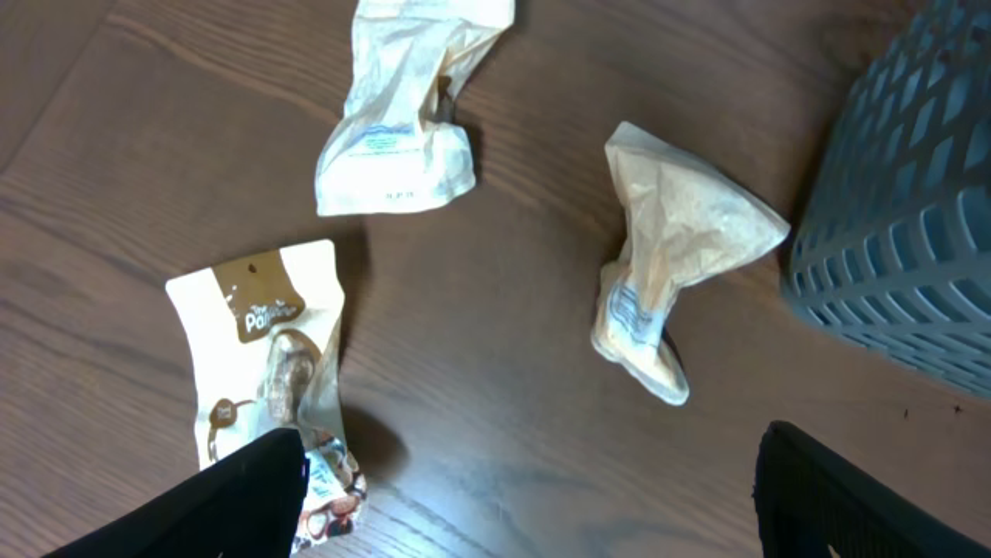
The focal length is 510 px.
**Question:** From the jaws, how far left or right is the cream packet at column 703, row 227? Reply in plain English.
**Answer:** From here, 153 mm to the right.

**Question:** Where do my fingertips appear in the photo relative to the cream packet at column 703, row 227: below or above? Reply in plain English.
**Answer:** The fingertips appear below the cream packet at column 703, row 227 in the photo.

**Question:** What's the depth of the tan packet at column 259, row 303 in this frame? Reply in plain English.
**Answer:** The depth is 390 mm.

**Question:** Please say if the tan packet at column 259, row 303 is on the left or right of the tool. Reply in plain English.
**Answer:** left

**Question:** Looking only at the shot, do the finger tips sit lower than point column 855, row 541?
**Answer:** No.

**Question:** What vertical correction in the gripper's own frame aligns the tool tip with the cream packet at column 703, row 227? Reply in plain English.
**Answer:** The gripper should go 57 mm down.

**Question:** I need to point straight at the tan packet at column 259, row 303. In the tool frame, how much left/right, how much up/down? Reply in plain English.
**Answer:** Go 187 mm to the left and 116 mm down.

